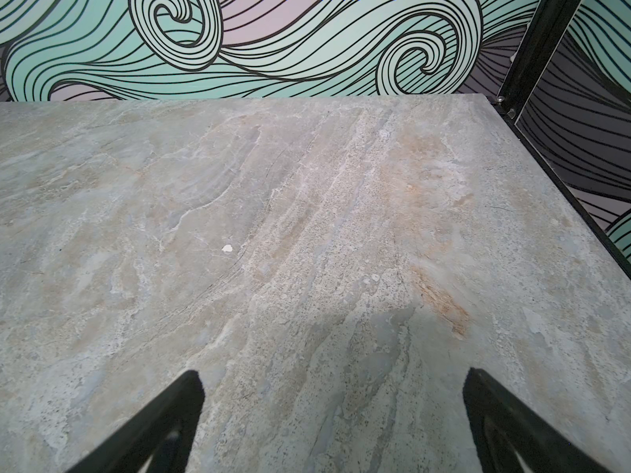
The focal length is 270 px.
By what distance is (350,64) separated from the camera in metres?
0.379

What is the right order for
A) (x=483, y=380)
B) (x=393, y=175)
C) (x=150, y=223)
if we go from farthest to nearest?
1. (x=393, y=175)
2. (x=150, y=223)
3. (x=483, y=380)

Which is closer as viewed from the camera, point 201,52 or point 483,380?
point 483,380

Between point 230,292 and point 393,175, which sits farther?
point 393,175

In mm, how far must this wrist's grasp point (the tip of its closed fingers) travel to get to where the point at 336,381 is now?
75

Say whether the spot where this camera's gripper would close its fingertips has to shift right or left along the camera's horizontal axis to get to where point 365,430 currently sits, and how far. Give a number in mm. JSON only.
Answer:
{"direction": "right", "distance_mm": 23}

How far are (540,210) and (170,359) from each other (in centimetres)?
31.9

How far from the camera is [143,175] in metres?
0.290

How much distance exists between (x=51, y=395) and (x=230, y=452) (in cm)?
11.5

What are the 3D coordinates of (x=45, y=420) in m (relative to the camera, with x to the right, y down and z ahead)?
(-0.151, 0.096, 0.161)

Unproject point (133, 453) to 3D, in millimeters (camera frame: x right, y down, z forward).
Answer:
(-42, 47, 66)

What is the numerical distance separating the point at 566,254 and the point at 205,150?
362mm

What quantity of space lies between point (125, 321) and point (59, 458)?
6.9cm

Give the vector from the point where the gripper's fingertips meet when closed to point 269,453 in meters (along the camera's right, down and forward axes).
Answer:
(-0.029, 0.058, 0.049)

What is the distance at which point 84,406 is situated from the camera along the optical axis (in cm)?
16.3

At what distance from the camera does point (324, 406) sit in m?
0.154

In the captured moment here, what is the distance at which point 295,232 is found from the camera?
232mm

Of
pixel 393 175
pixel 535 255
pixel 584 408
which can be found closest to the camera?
pixel 584 408

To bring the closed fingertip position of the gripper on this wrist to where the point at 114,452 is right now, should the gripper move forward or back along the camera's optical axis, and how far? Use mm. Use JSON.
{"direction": "back", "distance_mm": 33}

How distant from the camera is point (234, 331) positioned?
0.604ft

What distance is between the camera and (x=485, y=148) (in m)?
0.291

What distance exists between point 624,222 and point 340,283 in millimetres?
303

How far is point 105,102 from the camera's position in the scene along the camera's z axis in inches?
15.37

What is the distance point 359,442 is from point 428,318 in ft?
0.273

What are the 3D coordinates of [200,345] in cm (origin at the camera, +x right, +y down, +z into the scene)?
(-7.4, 6.6, 18.0)

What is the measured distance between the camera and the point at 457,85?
0.392 m
